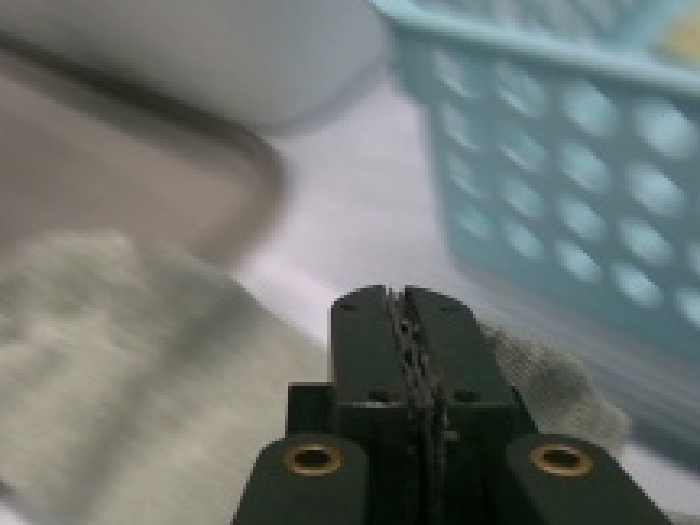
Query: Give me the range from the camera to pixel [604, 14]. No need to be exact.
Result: 24 centimetres
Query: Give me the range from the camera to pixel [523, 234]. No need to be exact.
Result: 18 centimetres
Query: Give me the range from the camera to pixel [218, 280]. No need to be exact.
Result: 21 centimetres
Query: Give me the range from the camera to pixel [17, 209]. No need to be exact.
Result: 26 centimetres
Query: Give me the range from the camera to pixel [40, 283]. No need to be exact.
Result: 23 centimetres
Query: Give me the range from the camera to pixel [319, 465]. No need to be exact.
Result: 7 centimetres
